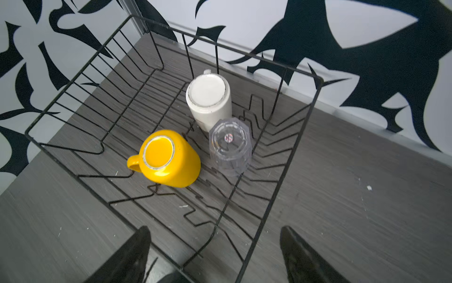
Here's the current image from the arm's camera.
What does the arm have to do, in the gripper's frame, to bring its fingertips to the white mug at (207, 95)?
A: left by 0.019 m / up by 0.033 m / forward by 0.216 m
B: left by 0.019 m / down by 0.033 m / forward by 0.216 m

A

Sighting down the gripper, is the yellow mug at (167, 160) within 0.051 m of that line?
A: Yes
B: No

B

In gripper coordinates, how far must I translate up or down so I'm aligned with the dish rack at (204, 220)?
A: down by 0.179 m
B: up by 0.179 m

A

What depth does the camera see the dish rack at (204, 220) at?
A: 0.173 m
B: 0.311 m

B

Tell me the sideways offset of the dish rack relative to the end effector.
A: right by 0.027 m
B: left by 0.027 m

B

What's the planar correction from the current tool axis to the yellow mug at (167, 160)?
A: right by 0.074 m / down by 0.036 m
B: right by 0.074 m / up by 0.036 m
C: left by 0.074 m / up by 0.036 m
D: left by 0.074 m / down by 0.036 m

D

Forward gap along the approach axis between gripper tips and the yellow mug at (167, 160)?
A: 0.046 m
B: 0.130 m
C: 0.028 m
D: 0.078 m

B

